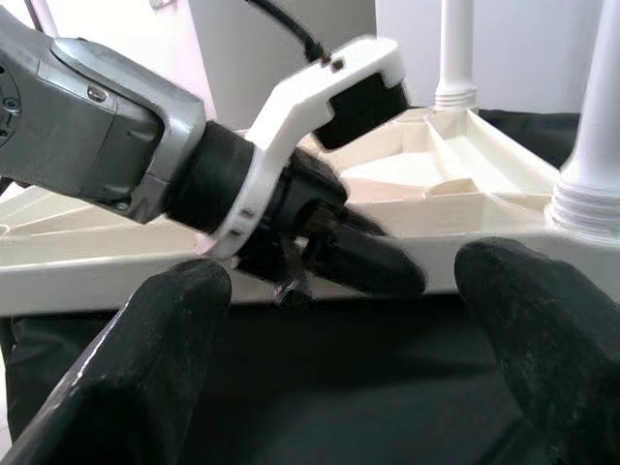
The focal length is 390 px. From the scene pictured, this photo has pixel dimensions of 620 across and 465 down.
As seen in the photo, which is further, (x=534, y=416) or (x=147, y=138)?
(x=147, y=138)

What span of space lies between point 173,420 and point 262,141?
0.376 ft

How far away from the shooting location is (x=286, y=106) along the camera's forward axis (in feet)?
0.499

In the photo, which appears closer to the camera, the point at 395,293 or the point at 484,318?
the point at 484,318

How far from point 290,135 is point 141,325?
10.2 centimetres

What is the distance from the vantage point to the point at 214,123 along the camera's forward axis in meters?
0.161

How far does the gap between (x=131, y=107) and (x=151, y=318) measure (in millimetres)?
99

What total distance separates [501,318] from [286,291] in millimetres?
92

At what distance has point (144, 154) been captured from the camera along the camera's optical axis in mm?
144

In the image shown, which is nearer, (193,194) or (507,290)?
(507,290)

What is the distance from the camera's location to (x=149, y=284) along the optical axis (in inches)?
3.04

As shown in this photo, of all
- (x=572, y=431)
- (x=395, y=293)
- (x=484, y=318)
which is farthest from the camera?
(x=395, y=293)

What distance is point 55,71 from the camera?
0.126m

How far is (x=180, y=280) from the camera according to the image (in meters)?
0.079

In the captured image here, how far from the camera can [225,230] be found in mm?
154

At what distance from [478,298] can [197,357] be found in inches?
2.44

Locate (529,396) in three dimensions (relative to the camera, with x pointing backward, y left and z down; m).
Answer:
(-0.070, -0.040, 0.030)

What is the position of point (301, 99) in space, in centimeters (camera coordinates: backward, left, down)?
(-14.6, 0.3, -4.8)

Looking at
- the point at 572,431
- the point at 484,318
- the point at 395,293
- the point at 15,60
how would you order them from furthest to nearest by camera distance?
the point at 395,293, the point at 15,60, the point at 484,318, the point at 572,431

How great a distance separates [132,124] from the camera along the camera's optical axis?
13.8cm

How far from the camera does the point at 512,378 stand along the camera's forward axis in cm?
7.5

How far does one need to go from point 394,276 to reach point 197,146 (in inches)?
3.94

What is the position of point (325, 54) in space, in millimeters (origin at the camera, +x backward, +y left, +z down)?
(-167, -7, -75)
